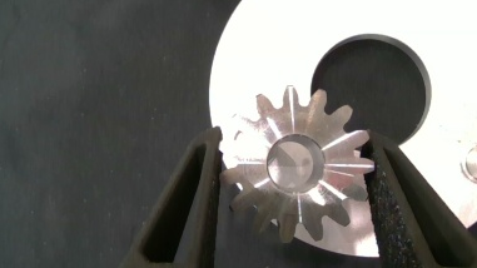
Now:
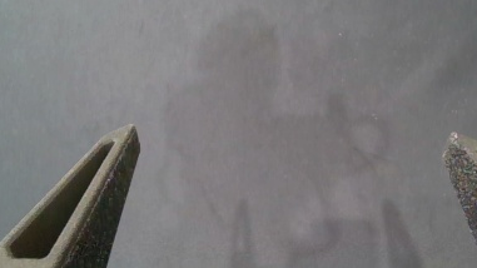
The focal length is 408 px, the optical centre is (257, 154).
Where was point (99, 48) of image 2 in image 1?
out of view
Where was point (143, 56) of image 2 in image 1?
out of view
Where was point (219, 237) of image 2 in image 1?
out of view
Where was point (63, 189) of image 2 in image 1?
on the gripper
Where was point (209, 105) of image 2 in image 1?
out of view
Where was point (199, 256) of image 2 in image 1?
out of view
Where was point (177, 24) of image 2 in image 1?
out of view
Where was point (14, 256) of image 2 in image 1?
on the gripper
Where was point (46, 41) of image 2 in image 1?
out of view
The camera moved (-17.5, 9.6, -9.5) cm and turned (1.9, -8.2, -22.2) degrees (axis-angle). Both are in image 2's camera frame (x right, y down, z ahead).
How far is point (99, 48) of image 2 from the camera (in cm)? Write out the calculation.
Same point in image 1: out of view, so can't triangulate
Estimated depth ≈ 32.3 cm
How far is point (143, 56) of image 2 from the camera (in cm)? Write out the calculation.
Same point in image 1: out of view, so can't triangulate
Estimated depth ≈ 31.7 cm
